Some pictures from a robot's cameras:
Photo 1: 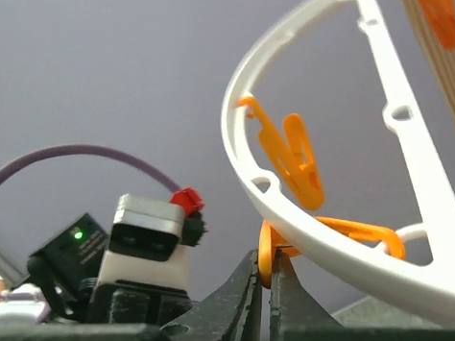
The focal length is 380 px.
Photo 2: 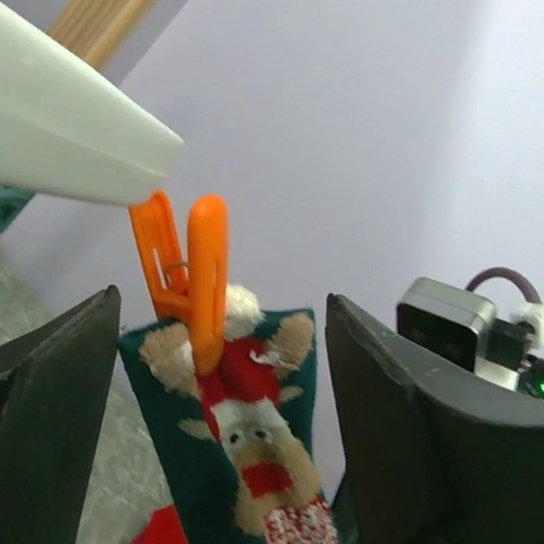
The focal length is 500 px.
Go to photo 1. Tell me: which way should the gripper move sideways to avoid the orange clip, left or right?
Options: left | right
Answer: left
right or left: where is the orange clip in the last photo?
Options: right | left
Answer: left
